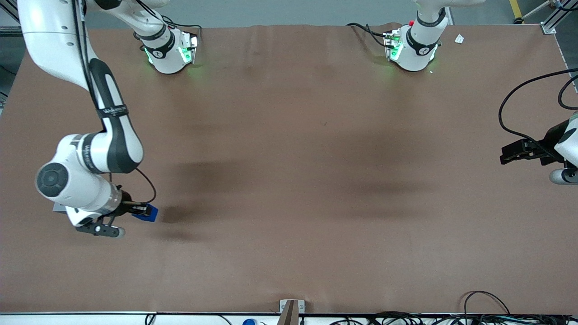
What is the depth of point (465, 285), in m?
0.978
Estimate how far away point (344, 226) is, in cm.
105.2
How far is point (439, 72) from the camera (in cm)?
126.8
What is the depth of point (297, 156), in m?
1.151
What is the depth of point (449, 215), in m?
1.056
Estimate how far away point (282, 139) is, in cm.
117.5
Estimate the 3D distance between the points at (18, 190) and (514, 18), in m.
3.407
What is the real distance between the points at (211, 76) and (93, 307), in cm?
95.4
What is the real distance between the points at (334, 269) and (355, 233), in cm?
14.2
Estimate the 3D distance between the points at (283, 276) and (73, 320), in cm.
69.7
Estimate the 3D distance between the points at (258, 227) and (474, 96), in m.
1.026
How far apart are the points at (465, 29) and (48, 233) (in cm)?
189.7
